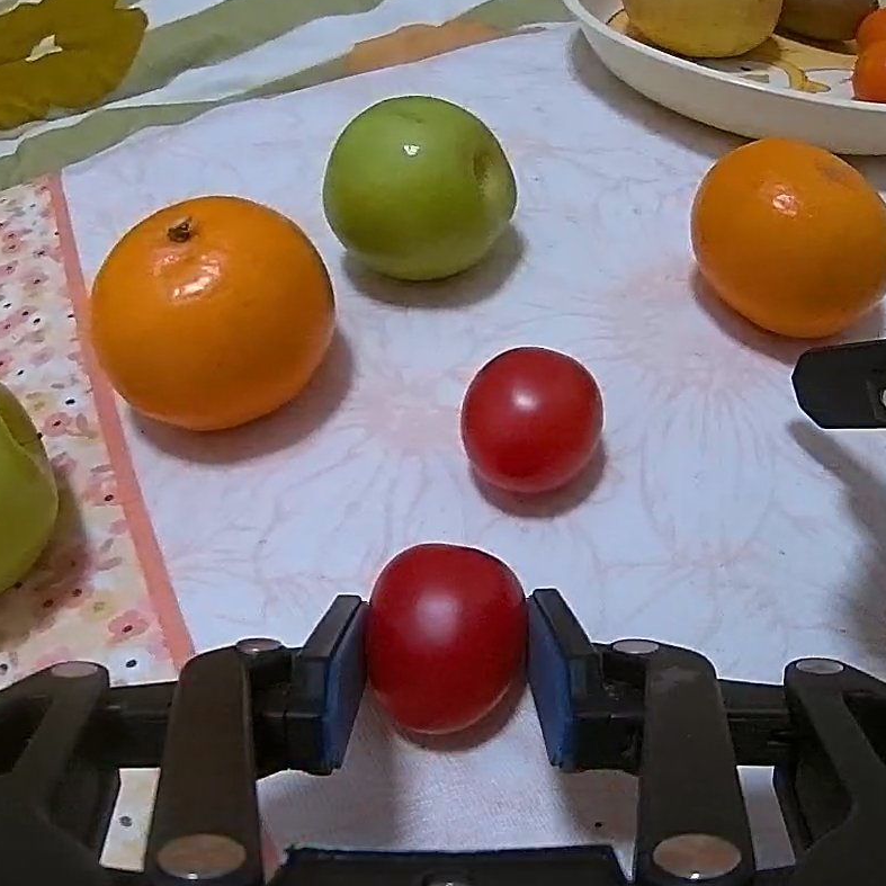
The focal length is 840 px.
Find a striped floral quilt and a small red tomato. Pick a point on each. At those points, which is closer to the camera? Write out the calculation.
Striped floral quilt: at (70, 38), depth ≈ 78.7 cm
Small red tomato: at (447, 624), depth ≈ 13.9 cm
Compare the depths: 13.9 < 78.7
Closer to the camera: small red tomato
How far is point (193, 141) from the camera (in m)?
0.31
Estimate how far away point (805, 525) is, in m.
0.18
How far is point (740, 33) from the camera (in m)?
0.31
